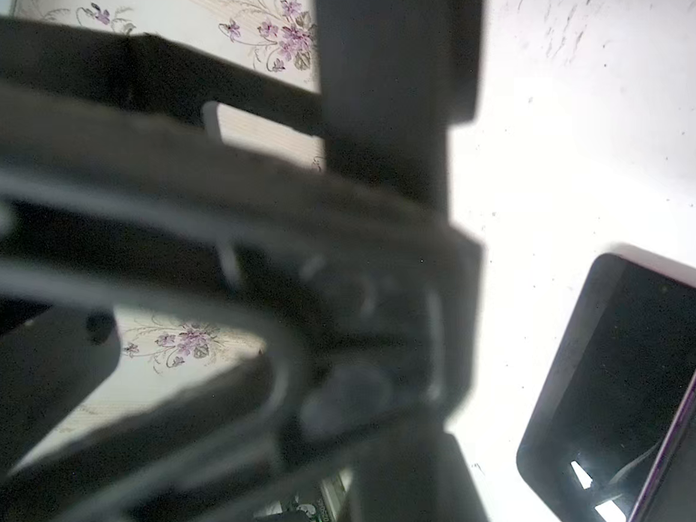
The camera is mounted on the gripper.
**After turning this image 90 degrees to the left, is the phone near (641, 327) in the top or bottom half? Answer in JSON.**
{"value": "top"}

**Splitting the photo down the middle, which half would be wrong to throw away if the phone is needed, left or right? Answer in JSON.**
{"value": "right"}

